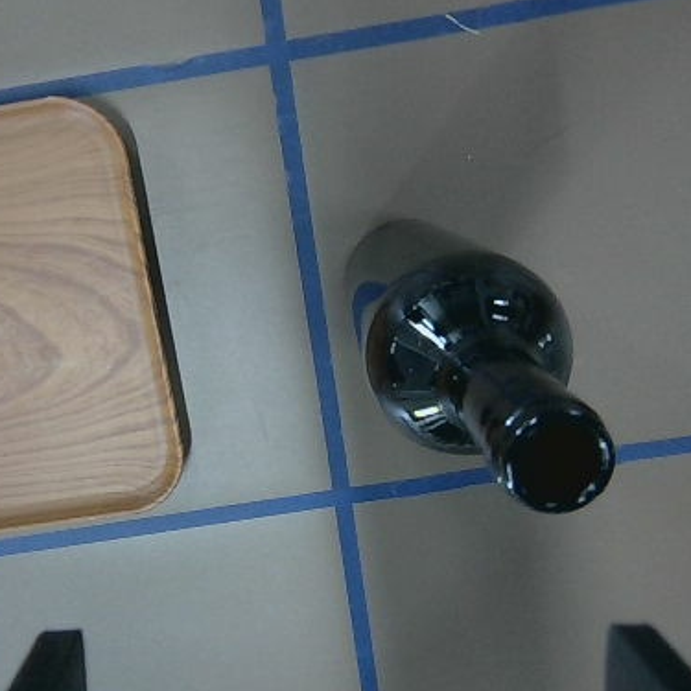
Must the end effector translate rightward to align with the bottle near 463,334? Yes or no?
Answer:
Yes.
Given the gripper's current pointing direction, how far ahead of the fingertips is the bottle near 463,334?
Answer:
About 122 millimetres.
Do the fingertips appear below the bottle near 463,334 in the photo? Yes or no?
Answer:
Yes.
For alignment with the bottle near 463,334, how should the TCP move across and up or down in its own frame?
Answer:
Right by 48 millimetres, then up by 47 millimetres.
